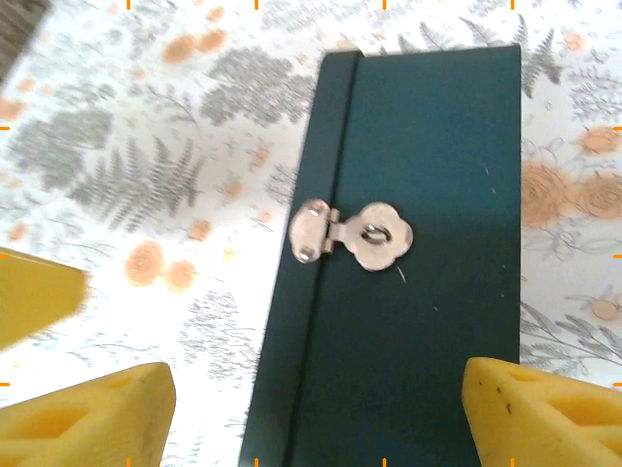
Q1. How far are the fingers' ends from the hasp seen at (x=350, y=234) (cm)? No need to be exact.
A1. 5 cm

